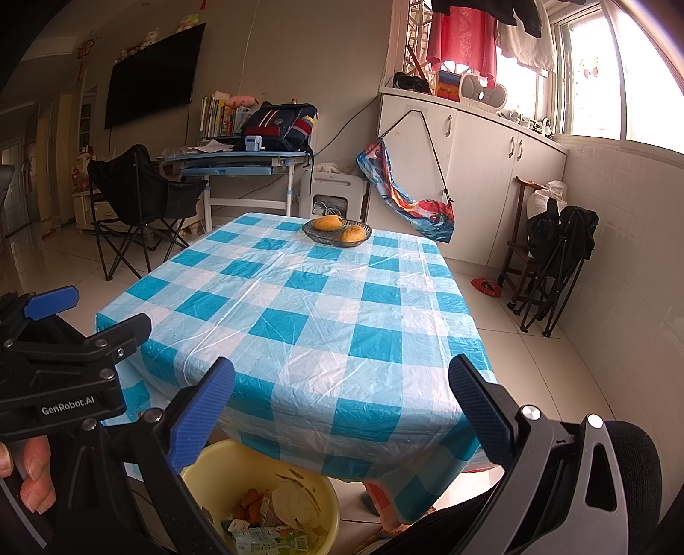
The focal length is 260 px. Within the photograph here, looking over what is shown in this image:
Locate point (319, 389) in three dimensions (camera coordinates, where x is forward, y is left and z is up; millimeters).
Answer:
(209, 19, -87)

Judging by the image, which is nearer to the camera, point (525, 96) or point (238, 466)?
point (238, 466)

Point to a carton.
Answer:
[269, 540]

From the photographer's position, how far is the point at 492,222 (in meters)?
1.307

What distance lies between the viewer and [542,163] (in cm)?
107.0

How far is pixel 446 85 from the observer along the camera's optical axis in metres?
1.254

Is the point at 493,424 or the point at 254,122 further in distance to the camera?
the point at 254,122

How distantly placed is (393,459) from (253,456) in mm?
231

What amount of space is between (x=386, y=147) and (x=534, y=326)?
3.975 ft

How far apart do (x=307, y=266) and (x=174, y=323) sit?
0.230 m

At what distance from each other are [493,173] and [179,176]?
75.33 inches

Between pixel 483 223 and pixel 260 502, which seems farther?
pixel 483 223

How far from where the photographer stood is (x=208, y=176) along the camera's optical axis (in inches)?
55.68

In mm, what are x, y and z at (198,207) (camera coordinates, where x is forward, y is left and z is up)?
(1484, 936, 519)

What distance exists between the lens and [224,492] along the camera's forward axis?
0.319 metres

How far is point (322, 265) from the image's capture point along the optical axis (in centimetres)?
42.9

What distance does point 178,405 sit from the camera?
2.74 inches

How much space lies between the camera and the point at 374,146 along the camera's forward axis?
119.4cm
